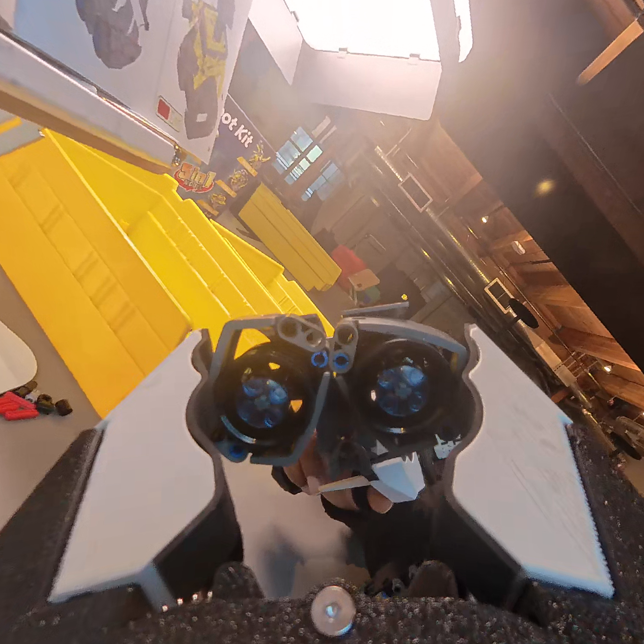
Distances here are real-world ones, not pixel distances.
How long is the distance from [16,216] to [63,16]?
0.22 m

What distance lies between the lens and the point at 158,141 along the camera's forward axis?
20.4cm

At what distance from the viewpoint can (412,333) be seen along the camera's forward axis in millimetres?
117

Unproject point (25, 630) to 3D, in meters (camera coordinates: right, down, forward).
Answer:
(-0.041, 0.043, 0.051)

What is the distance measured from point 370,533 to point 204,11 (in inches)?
16.19

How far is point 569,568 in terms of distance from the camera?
0.06 m

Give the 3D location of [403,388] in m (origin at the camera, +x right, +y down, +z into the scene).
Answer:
(0.026, 0.021, 0.117)

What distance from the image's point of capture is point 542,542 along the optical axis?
2.30 inches

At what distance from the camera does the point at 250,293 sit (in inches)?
18.45

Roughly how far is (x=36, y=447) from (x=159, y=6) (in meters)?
0.23

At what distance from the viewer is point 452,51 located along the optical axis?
0.49m

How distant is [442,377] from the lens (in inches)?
4.58

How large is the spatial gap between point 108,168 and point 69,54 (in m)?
0.33

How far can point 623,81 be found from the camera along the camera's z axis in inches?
119.20

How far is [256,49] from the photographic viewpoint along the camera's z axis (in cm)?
57.8

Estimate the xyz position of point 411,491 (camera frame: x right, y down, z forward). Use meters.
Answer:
(0.050, 0.095, 0.201)

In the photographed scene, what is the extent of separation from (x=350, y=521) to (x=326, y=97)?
0.60 meters
